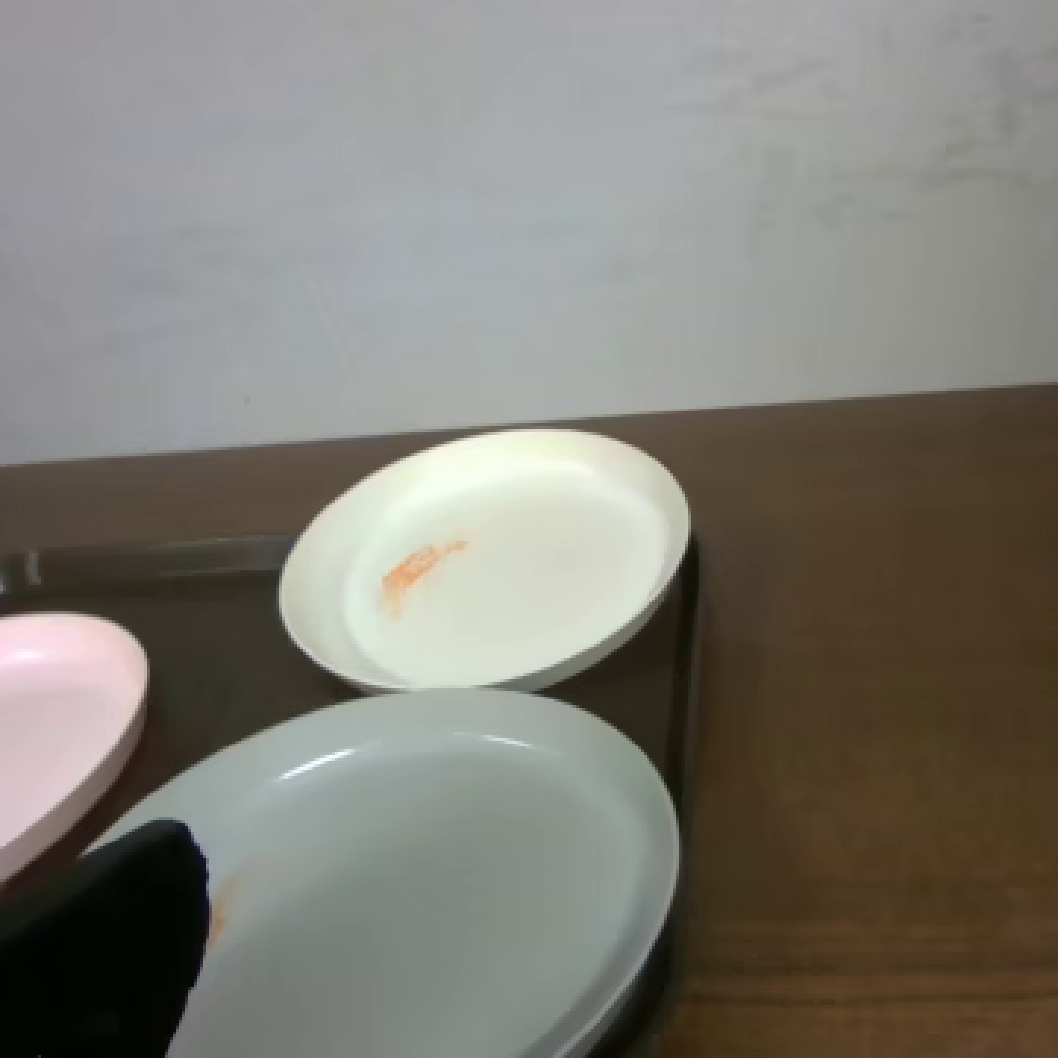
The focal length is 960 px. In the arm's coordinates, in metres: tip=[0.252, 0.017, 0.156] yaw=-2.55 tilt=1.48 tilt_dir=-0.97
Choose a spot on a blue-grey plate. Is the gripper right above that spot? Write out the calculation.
Blue-grey plate: pixel (386, 865)
Where the gripper would land: below the picture
Offset right in the picture ≈ -0.111 m
Offset up in the picture ≈ 0.154 m
Picture right, in the arm's axes = (cos(yaw), sin(yaw)) = (cos(-2.55), sin(-2.55)) = (-0.830, -0.558)
Picture up, in the arm's axes = (-sin(yaw), cos(yaw)) = (0.558, -0.830)
Move = offset right · picture right + offset up · picture up = -0.111 · (-0.830, -0.558) + 0.154 · (0.558, -0.830) = (0.178, -0.066) m
Target = tip + move = (0.252, 0.017) + (0.178, -0.066) = (0.430, -0.049) m
Length of the move = √(0.178² + (-0.066)²) = 0.190 m
Lined up (within 0.02 m)? 0.190 ≥ 0.02, so no
